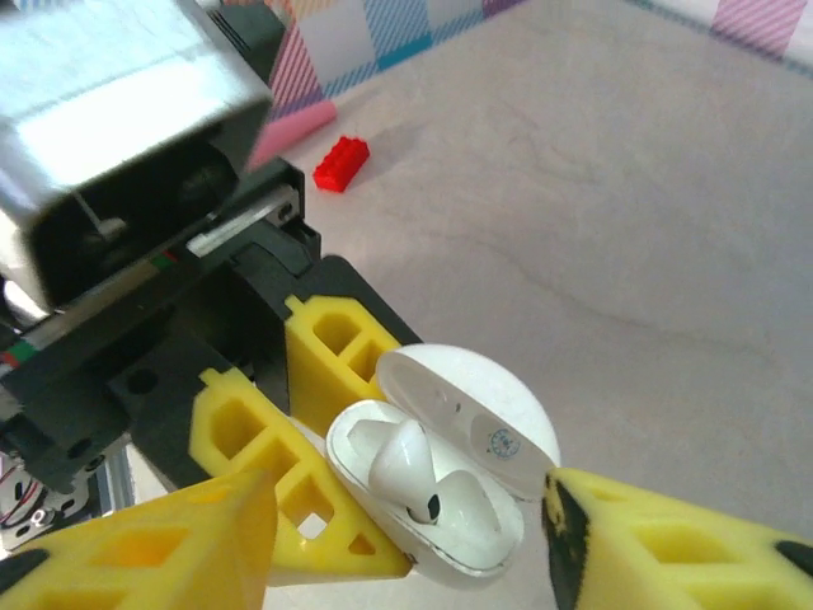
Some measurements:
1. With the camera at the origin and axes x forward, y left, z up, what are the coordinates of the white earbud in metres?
(0.099, 0.000, -0.032)
